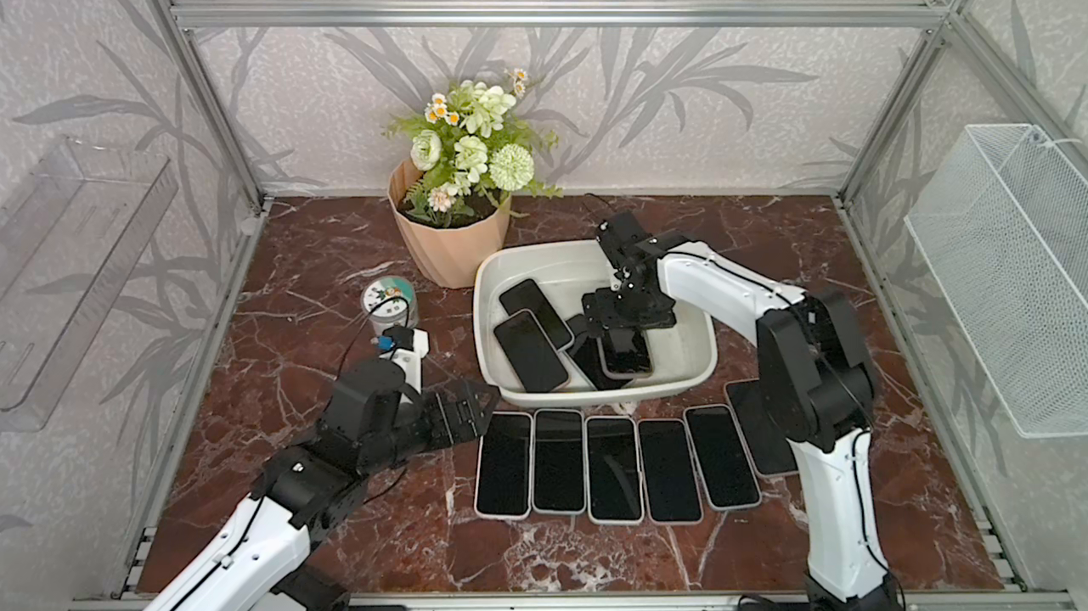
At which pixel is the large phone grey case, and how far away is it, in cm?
(718, 449), 89.6 cm
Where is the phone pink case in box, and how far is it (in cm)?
(662, 448), 89.6 cm
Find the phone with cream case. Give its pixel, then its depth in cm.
(609, 435), 92.9 cm
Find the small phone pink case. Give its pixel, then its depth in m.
(635, 367), 0.949 m
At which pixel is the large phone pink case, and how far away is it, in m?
(536, 365), 0.966 m
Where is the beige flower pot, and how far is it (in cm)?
(461, 255), 98.8 cm
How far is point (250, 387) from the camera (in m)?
0.97
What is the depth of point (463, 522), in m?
0.84
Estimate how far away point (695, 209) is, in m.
1.22
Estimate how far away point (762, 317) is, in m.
0.58
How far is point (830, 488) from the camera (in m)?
0.60
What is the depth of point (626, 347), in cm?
107.5
